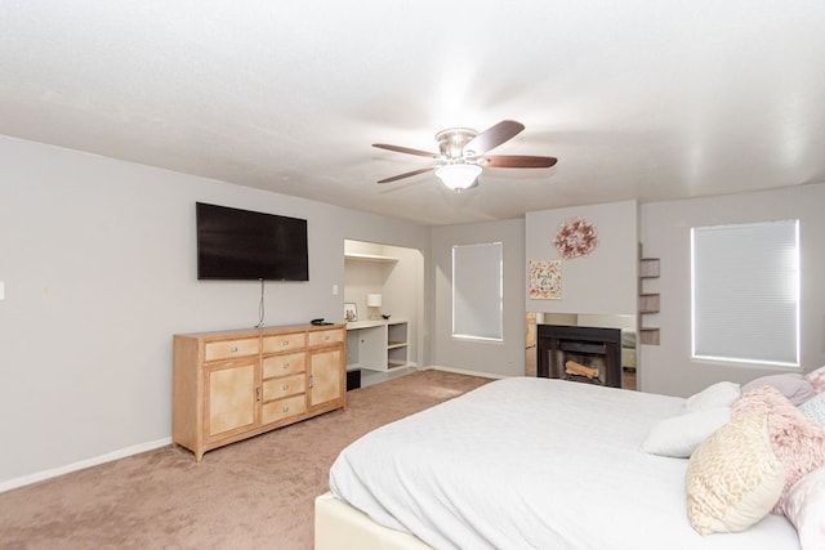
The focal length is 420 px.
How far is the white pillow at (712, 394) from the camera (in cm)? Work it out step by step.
Endpoints: (686, 399), (740, 392)
Real size ~ 29.0 cm
Apparent size = sqrt((740 - 686)**2 + (399 - 392)**2) = 54 px
Depth = focal length * real size / apparent size = 420 * 29.0 / 54 = 225.6 cm
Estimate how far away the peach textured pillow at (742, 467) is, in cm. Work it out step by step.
Endpoints: (735, 418), (735, 533)
Real size ~ 34.2 cm
Apparent size = 533 - 418 = 115 px
Depth = focal length * real size / apparent size = 420 * 34.2 / 115 = 124.9 cm
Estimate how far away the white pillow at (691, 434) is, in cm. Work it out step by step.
Endpoints: (642, 443), (730, 419)
Real size ~ 38.2 cm
Apparent size = sqrt((730 - 642)**2 + (443 - 419)**2) = 91 px
Depth = focal length * real size / apparent size = 420 * 38.2 / 91 = 176.3 cm
